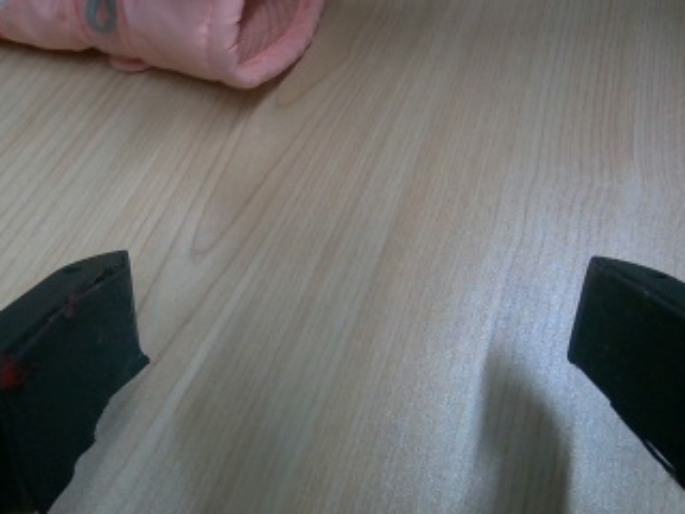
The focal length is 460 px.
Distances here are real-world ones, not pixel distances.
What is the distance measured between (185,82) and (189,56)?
2.4 cm

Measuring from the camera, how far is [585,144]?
0.14m

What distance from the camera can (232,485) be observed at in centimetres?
9.5

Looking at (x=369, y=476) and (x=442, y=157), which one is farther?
(x=442, y=157)

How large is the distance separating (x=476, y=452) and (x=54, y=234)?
0.12 m

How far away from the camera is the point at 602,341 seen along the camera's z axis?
0.09m

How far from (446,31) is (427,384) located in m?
0.13

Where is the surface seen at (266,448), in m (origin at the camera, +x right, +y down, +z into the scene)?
(-0.016, 0.041, 0.099)

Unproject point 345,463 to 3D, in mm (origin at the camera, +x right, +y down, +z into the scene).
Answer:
(1, 43, 98)

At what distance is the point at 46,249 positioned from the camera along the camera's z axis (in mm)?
123

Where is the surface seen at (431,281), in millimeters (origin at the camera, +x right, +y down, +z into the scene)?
(22, 6, 119)

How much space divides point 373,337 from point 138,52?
0.384ft

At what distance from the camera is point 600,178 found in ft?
0.44

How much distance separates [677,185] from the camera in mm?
134

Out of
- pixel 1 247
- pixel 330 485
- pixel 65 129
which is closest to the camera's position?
pixel 330 485

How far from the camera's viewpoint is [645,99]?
0.15 metres

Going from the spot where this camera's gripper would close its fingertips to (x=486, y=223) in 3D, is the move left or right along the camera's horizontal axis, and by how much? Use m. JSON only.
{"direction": "right", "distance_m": 0.036}

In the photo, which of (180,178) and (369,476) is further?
(180,178)

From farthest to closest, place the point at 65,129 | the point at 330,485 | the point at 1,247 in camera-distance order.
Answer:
the point at 65,129 > the point at 1,247 > the point at 330,485

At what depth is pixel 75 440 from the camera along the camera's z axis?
0.226 ft

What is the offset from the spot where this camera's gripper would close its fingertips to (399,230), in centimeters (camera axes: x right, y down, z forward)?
(1.3, -1.4, 1.3)

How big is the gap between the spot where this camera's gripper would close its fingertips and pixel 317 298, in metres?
0.01

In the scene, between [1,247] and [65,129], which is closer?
[1,247]

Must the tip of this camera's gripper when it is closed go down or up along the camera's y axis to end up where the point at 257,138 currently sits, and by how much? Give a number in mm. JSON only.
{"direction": "up", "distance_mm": 44}

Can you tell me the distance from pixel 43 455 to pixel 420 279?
87mm

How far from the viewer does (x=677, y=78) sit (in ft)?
0.51

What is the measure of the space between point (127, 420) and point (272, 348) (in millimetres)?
36
